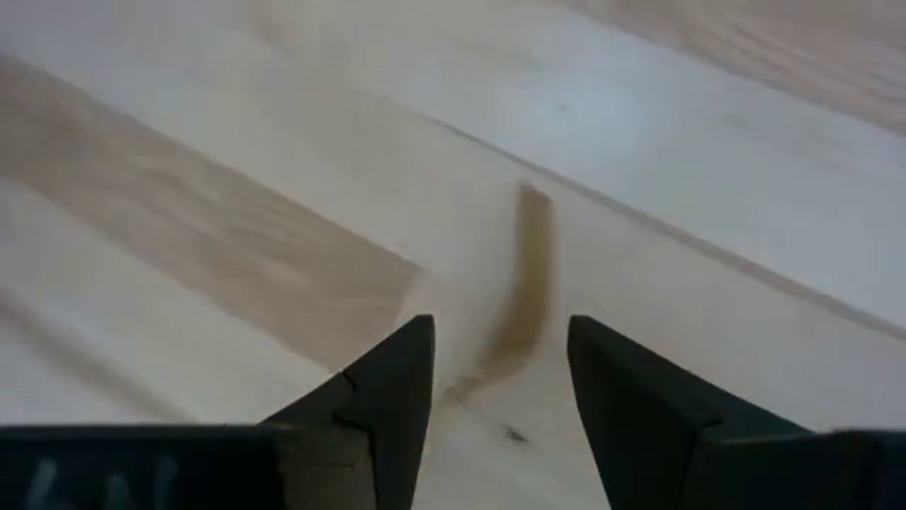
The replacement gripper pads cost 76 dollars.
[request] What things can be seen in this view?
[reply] Two dark gripper fingers and a pale wooden surface with a curved brown mark on it are in view.
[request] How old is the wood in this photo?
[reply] Can't tell from the photo.
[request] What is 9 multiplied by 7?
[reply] 9 multiplied by 7 is 63.
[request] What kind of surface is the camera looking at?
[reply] It is looking at a pale wooden surface made of joined strips in lighter and darker tones.
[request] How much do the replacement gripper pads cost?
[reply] The replacement gripper pads cost 76 dollars.
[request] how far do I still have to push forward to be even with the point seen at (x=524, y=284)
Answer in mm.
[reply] 33
